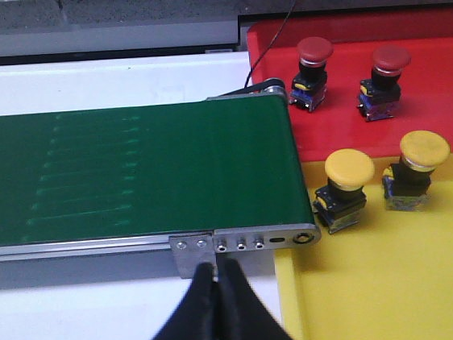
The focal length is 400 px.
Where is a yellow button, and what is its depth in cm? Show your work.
Location: (348, 167)
Edges: (334, 152), (365, 183)
Apparent span = sqrt((365 - 334)^2 + (183 - 152)^2) = 44 px
Real span ≈ 3.5 cm
Depth = focal length * real span / apparent span = 400 * 3.5 / 44 = 31.8 cm
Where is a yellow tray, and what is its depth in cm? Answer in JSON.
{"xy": [378, 298], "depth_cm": 32.5}
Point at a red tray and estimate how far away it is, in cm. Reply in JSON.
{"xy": [438, 102], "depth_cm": 46.3}
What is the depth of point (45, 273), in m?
0.362
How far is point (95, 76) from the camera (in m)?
0.541
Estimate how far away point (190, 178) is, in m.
0.328
